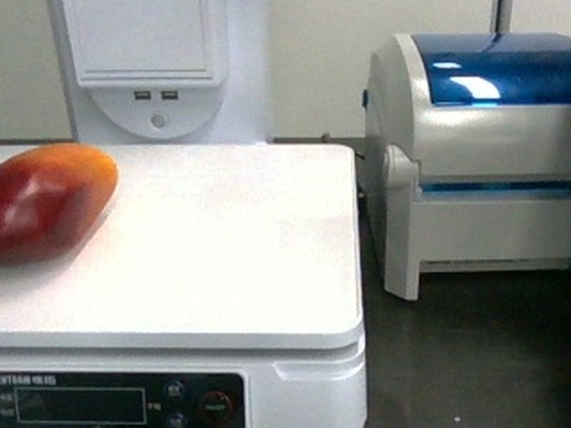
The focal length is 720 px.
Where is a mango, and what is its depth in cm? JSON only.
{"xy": [34, 201], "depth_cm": 38.9}
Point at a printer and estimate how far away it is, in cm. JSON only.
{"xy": [507, 163], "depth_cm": 49.7}
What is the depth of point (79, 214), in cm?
41.5
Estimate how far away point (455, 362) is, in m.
0.49
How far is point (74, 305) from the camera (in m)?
0.38
